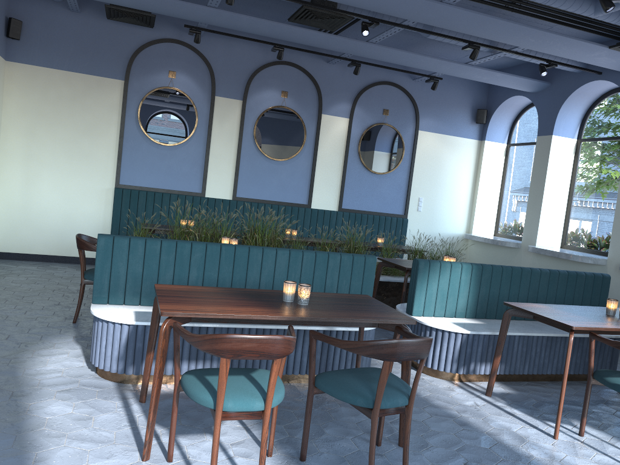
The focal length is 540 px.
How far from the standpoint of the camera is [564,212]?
8283 millimetres

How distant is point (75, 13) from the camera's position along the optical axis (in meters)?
7.38

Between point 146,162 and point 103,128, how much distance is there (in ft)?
2.48

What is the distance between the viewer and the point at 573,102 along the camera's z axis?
7.90 meters

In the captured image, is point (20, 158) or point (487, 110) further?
point (487, 110)

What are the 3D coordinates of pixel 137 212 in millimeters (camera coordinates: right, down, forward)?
(-2519, -288, 7851)

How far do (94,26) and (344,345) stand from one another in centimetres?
673

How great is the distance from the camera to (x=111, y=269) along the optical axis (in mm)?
3847

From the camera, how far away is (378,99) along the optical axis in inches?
352

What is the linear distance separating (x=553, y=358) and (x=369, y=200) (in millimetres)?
4805

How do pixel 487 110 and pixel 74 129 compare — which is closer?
pixel 74 129

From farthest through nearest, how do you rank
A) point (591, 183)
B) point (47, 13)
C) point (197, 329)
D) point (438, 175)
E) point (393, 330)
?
1. point (438, 175)
2. point (591, 183)
3. point (47, 13)
4. point (197, 329)
5. point (393, 330)

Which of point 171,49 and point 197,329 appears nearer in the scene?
point 197,329

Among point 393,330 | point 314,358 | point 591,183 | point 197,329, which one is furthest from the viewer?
point 591,183

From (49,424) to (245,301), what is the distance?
4.09 ft

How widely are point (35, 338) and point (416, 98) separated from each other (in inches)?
277

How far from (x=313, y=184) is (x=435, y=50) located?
2.90 metres

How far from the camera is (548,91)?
8202mm

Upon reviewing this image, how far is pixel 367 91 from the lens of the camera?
8.87 meters

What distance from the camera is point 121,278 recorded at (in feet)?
12.7

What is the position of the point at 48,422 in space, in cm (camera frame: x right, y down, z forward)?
(-144, 105, 295)

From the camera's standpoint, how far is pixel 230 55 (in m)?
8.10

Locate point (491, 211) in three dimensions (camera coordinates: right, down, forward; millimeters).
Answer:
(3315, -381, 9783)
